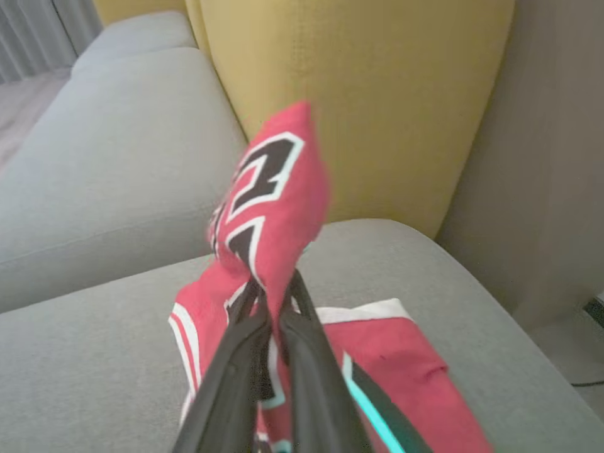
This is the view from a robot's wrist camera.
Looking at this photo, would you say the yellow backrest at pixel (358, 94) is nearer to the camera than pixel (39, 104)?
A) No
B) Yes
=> B) Yes
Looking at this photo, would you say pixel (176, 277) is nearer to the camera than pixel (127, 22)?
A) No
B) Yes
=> B) Yes
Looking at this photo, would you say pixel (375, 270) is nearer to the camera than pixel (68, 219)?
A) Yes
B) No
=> A) Yes
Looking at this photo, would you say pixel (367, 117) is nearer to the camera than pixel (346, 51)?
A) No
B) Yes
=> A) No
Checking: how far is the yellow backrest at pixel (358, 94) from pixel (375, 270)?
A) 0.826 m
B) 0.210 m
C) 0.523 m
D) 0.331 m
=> B) 0.210 m
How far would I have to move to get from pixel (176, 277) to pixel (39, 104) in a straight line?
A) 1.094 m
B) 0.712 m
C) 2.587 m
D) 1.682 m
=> C) 2.587 m
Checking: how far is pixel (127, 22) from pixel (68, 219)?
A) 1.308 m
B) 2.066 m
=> B) 2.066 m
